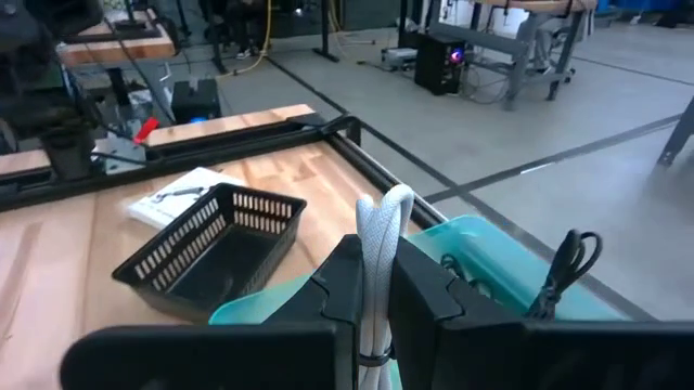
Give the 3D distance separating the spot at pixel 619,22 and the spot at pixel 216,251. Reply in plain English.
=> The distance of the spot at pixel 619,22 from the spot at pixel 216,251 is about 7.15 metres.
Quick check: how far is the spot at pixel 501,141 from the spot at pixel 128,42? Reply in plain English.
=> The Euclidean distance from the spot at pixel 501,141 to the spot at pixel 128,42 measures 2.27 metres.
What's the camera depth reading for the spot at pixel 561,278? Reply in plain English.
=> The camera sees the spot at pixel 561,278 at a depth of 0.25 metres.
Can you tell how far the spot at pixel 619,22 is from the camera? Reply in plain English.
=> The estimated depth of the spot at pixel 619,22 from the camera is 5.36 metres.
Would you say the spot at pixel 128,42 sits under 0.9 metres away from the camera?
=> No.
